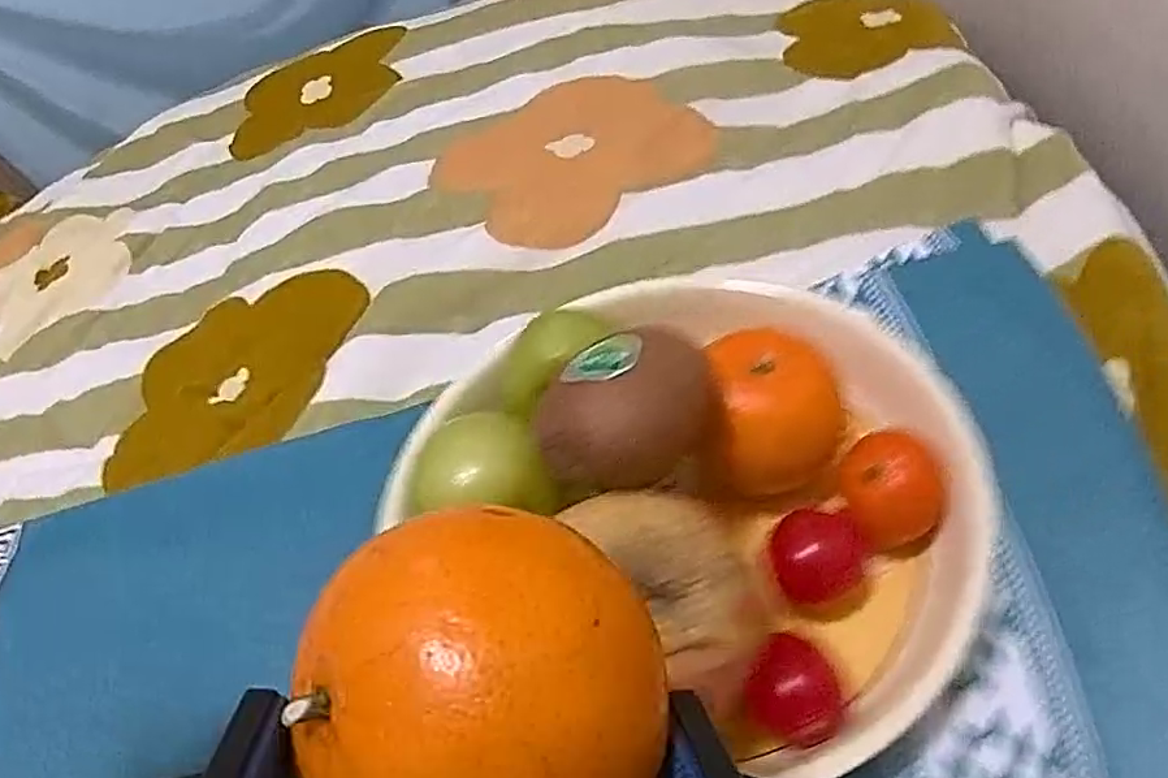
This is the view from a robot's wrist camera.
Query: hey, in this photo is the kiwi on the left or right side of the cream bowl near (960, 428)?
Result: Left.
Query: Does the kiwi come in wider than 4 inches? (yes/no)
Result: No.
